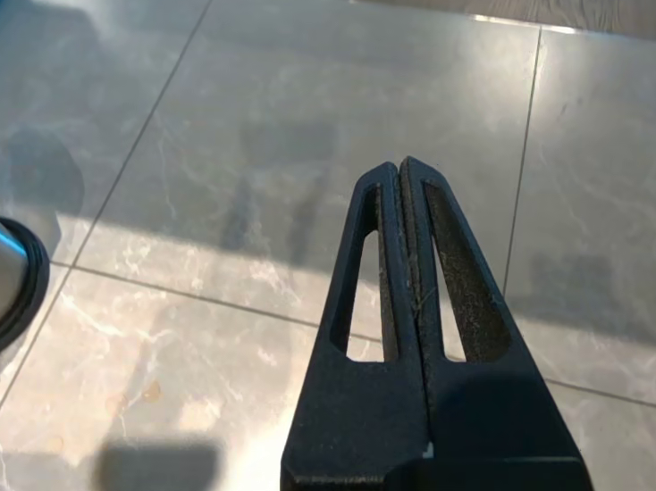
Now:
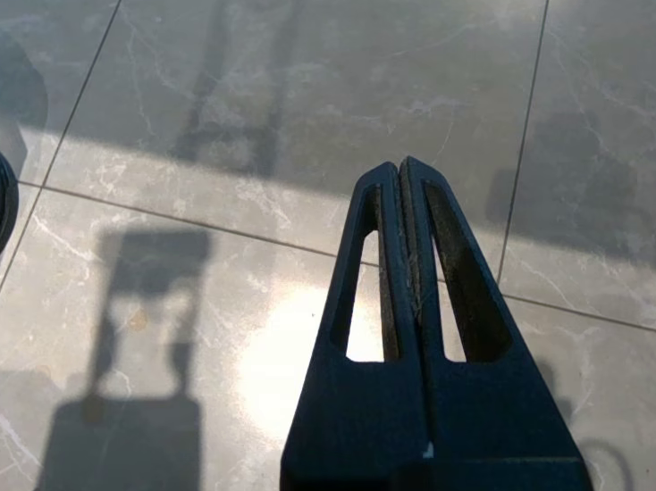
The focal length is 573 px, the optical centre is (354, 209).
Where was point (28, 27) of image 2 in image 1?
[72, 128]
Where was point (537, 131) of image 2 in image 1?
[525, 219]
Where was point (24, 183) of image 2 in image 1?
[56, 263]
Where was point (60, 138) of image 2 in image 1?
[92, 224]
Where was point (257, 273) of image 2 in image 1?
[267, 347]
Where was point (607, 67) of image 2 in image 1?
[585, 164]
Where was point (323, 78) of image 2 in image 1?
[332, 172]
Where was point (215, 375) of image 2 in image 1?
[223, 445]
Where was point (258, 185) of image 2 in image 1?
[271, 266]
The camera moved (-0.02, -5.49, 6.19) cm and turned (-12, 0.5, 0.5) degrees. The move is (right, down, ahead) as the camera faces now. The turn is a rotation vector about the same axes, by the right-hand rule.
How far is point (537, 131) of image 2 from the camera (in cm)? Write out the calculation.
In image 1: (525, 219)
Lens distortion: small
Corrected for the turn = (525, 219) rotated by (12, -0.5, -0.5) degrees = (522, 96)
Disparity in y = 96 - 131 = -35 px
Pixels from centre = 96 - 209 = -113 px
Depth = (focal length * move down - pixels from centre * move ahead) / disparity = (573 * (-5.49) - (-113) * 6.19) / (-35) = (-3145.77 - (-699.47)) / (-35) = -2446.3 / (-35) = 69.9 cm
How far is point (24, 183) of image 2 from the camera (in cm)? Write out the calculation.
In image 1: (56, 263)
Lens distortion: small
Corrected for the turn = (56, 263) rotated by (12, -0.5, -0.5) degrees = (49, 145)
Disparity in y = 145 - 183 = -38 px
Pixels from centre = 145 - 209 = -64 px
Depth = (focal length * move down - pixels from centre * move ahead) / disparity = (573 * (-5.49) - (-64) * 6.19) / (-38) = (-3145.77 - (-396.16)) / (-38) = -2749.61 / (-38) = 72.4 cm
